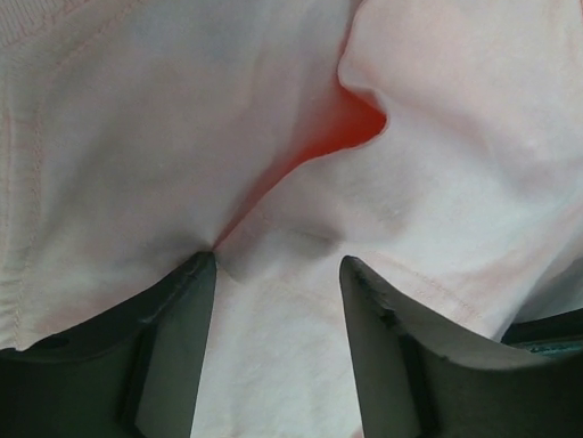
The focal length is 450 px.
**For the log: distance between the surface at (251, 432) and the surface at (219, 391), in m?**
About 0.037 meters, straight-line.

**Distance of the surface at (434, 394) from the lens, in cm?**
I'd estimate 6.1 centimeters.

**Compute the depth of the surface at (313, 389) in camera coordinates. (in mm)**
That's 210 millimeters.

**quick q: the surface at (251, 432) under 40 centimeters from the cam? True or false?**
true

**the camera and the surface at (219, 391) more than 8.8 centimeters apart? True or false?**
true

